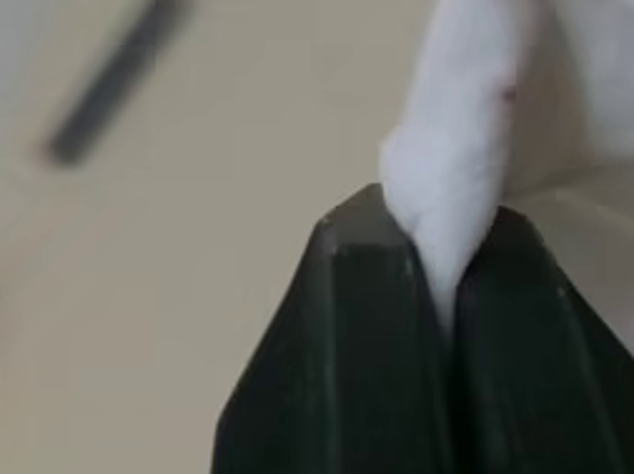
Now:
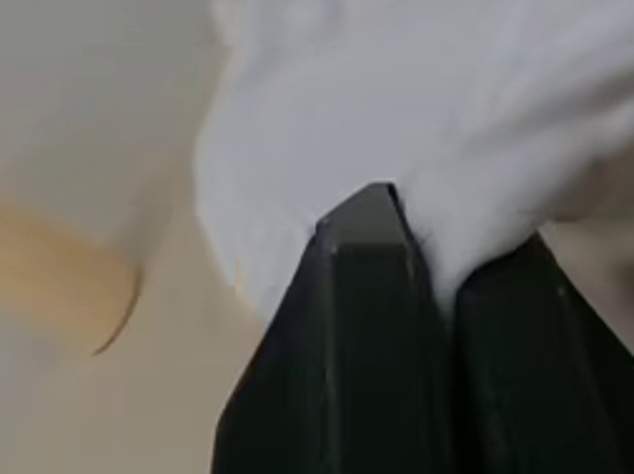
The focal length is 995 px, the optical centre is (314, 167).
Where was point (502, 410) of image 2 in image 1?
on the gripper
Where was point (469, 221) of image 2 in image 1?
moved
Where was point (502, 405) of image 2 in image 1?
on the gripper
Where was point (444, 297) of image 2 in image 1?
on the gripper
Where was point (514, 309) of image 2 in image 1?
on the gripper
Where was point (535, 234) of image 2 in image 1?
on the gripper
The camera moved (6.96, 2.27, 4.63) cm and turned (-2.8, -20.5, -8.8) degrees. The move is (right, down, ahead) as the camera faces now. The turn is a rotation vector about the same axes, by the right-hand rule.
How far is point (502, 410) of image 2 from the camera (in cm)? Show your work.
Match in image 1: it moves with the camera, so can't triangulate
Estimated depth ~ 6.4 cm
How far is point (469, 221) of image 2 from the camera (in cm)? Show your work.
Match in image 1: it moved, so can't triangulate
Estimated depth ~ 7.4 cm
